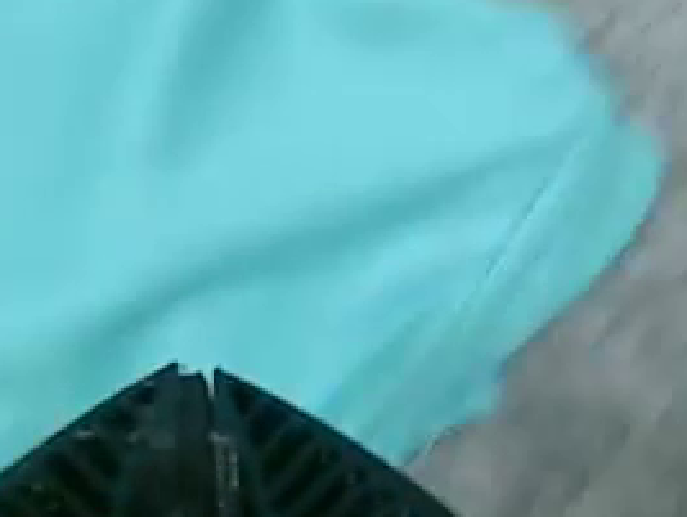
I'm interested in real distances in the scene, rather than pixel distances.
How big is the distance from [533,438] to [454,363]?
2.4 cm

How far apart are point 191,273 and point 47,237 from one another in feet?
0.088

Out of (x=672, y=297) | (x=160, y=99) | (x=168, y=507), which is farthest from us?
(x=672, y=297)

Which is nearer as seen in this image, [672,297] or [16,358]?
[16,358]

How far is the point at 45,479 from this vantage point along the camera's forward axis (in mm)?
111

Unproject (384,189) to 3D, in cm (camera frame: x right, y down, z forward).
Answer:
(0.8, -1.3, 22.0)

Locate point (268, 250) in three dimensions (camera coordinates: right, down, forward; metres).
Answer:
(-0.014, -0.001, 0.217)

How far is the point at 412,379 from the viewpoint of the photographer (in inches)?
9.01

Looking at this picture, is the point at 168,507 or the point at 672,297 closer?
the point at 168,507

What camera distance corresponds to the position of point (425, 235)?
0.734 ft

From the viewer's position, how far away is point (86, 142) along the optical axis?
0.671ft

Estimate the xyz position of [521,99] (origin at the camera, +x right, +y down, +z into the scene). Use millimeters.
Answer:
(34, -30, 222)

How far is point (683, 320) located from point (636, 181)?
0.102ft

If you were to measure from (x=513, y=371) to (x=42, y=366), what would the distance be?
3.60 inches

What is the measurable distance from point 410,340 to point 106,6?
0.085m

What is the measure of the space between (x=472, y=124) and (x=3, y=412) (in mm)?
102

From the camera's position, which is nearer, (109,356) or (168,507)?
(168,507)

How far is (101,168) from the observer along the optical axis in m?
0.206

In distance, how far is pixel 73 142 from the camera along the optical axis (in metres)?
0.204

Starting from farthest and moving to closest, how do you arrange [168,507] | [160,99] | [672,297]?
[672,297] > [160,99] > [168,507]

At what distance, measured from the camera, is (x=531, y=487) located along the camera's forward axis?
0.786 ft

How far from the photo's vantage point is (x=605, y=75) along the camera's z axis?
0.225 metres

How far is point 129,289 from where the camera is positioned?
212 mm
